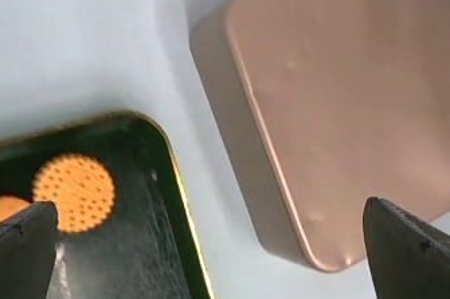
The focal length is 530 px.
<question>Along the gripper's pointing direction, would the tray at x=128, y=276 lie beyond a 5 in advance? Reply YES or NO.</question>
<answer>NO</answer>
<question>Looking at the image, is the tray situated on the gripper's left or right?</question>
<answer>left</answer>
